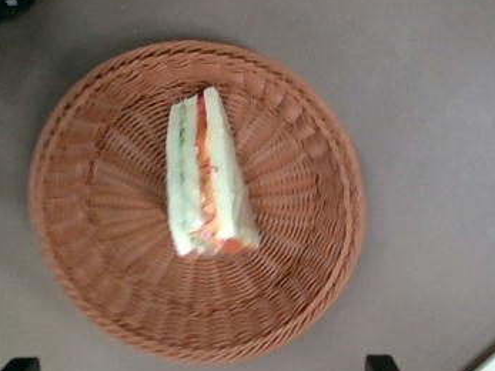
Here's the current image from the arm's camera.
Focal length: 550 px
The way the basket located at (99, 260) must go, vertically in the frame, to land at the sandwich is up.
Carrying the sandwich to the basket located at (99, 260) means a horizontal move to the left in the frame.
